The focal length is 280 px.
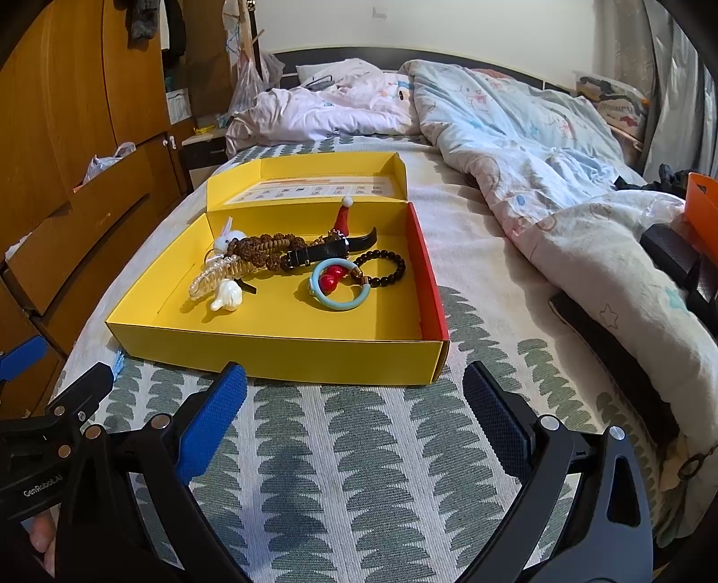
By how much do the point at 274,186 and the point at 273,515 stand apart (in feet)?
1.69

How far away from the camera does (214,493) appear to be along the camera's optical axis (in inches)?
6.10

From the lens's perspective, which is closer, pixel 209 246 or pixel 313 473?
pixel 313 473

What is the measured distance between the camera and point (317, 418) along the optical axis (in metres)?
0.20

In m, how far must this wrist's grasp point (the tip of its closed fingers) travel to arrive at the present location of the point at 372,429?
0.10

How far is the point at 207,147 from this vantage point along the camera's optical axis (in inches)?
50.86

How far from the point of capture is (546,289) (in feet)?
1.03

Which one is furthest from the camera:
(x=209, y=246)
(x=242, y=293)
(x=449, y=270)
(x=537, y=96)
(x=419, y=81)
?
(x=537, y=96)

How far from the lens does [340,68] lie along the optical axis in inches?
40.35

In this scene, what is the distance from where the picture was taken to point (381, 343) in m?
0.18

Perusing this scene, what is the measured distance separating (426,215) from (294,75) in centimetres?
140.1

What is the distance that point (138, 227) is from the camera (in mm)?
958

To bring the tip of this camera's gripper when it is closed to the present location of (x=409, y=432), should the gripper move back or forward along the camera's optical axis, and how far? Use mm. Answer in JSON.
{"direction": "forward", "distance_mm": 61}

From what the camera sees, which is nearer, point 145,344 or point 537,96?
point 145,344

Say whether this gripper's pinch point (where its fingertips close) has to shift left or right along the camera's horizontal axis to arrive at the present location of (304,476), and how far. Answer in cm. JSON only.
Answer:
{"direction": "left", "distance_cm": 3.8}

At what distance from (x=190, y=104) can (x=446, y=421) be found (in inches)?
84.15

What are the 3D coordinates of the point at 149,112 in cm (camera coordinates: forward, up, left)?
(94.7, 93.1, 108.8)

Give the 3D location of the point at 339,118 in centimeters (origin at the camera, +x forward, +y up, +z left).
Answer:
(80.7, 56.8, 5.0)

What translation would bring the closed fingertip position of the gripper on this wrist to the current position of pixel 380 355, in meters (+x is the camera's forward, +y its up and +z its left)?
(0.059, -0.011, -0.017)

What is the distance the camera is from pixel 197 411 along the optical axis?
0.07 metres

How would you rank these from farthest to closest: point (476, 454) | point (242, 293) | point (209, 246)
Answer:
1. point (209, 246)
2. point (242, 293)
3. point (476, 454)

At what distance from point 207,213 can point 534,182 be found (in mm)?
567

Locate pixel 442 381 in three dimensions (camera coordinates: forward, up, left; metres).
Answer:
(0.219, -0.080, -0.075)

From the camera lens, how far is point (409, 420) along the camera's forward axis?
19.6 cm

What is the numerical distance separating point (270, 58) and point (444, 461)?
1.64 metres

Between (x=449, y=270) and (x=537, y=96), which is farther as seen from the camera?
(x=537, y=96)

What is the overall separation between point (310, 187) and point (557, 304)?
43.5 centimetres
